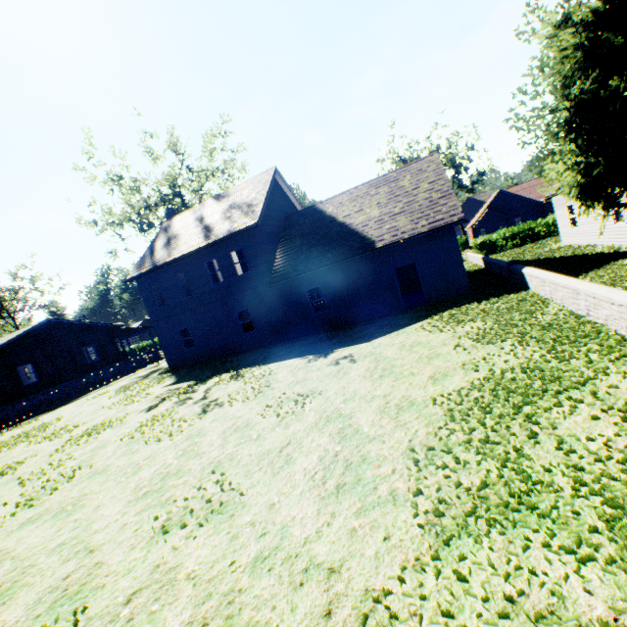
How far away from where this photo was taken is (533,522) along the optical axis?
301cm

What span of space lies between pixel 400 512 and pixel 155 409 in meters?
11.2

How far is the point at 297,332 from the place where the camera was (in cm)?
1850

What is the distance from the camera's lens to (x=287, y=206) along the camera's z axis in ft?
77.1

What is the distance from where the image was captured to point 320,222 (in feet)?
64.8

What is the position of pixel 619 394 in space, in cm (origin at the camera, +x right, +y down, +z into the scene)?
(434, 115, 444)

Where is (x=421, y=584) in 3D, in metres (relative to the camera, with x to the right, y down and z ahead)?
(0.96, 2.39, 2.77)

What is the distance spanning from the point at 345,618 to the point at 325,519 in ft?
3.89

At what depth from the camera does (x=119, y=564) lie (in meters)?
4.26

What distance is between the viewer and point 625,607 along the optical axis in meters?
2.20

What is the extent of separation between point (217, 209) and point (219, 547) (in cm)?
2178

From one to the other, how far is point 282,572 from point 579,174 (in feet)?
35.9

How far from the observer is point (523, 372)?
5.86 m

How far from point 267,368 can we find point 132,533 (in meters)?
8.19

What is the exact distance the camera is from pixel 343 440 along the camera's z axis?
5.58 m

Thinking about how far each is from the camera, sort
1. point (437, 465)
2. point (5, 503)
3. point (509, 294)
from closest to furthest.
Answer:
1. point (437, 465)
2. point (5, 503)
3. point (509, 294)

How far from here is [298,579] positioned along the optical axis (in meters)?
3.21

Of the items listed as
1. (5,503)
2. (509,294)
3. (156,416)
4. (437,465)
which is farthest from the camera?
(509,294)

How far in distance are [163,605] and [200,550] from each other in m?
0.68

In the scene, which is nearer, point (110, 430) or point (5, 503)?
point (5, 503)

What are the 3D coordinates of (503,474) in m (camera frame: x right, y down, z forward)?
(2.21, 1.88, 3.65)

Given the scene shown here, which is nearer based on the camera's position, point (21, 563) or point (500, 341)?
point (21, 563)

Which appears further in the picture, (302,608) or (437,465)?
(437,465)
